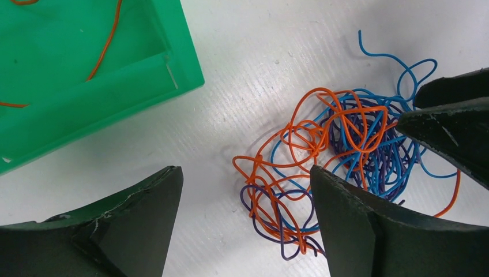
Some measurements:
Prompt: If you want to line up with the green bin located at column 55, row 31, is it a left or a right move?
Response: Left, I think.

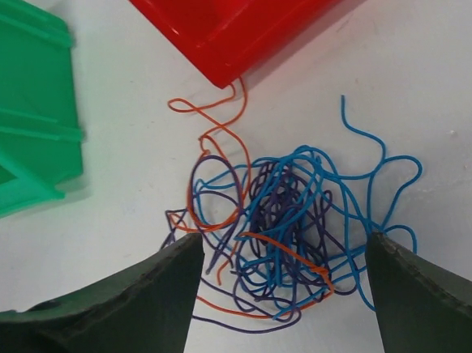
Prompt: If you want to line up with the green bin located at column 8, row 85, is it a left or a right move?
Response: Left, I think.

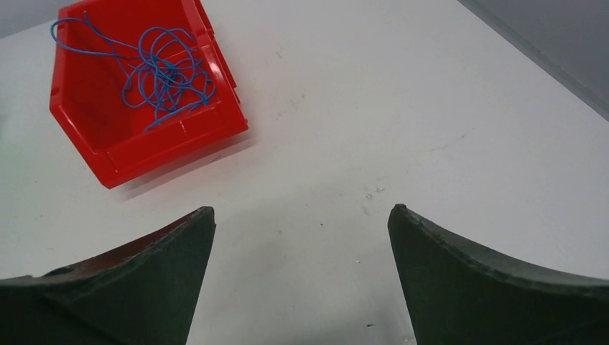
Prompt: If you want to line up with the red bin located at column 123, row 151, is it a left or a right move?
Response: Left, I think.

